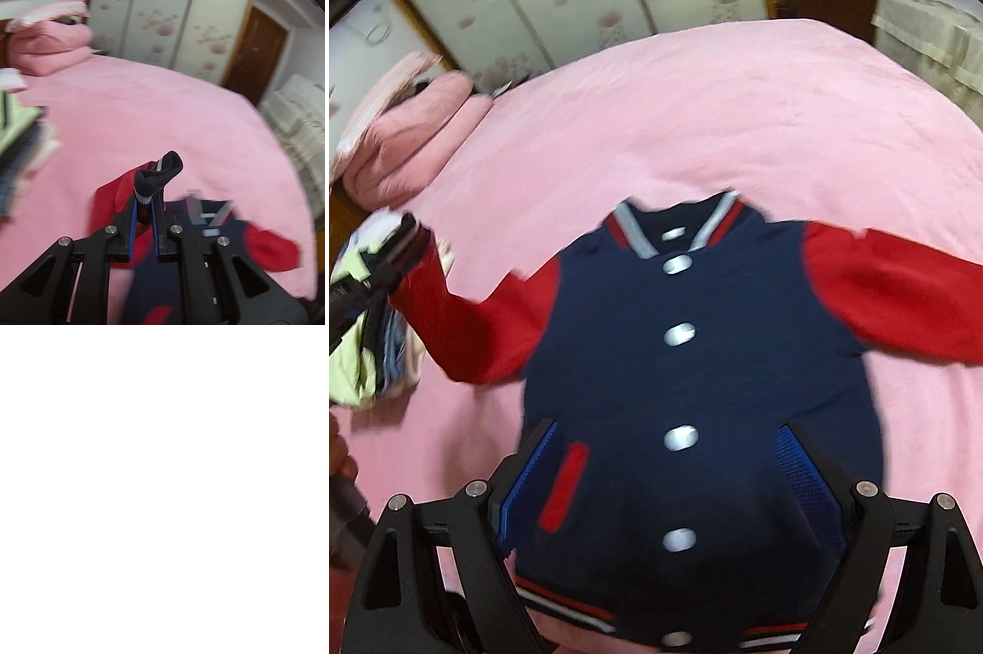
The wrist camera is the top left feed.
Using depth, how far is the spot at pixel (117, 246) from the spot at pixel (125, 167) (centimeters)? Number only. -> 29.4
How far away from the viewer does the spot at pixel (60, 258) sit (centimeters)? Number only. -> 4.8
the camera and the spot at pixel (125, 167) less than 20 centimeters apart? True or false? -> false
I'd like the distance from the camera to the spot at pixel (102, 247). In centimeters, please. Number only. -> 6.0
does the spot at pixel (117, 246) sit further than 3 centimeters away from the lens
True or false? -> true
